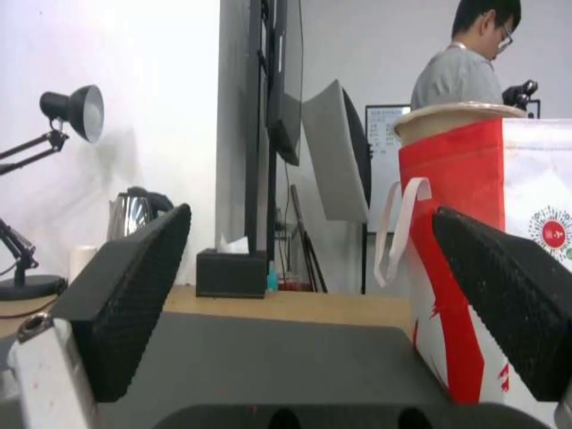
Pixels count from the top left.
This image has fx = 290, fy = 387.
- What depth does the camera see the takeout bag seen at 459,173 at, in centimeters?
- 35.0cm
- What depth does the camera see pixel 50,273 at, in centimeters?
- 101.1cm
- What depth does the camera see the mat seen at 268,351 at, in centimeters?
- 54.4cm
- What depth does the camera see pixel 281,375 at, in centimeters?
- 47.0cm
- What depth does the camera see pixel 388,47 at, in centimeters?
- 313.6cm
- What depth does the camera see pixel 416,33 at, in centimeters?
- 309.8cm
